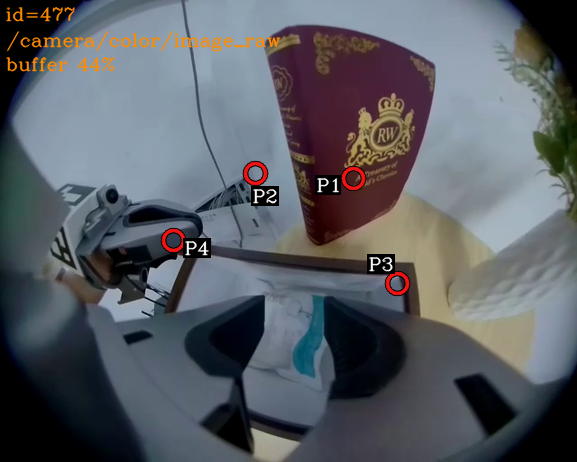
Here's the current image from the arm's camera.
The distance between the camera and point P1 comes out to 4.8 in.
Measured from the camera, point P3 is 3.2 in away.
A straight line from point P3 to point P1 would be 3.9 in long.
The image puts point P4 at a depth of 4.1 in.
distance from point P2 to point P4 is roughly 20.2 in
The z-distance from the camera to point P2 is 21.5 in.
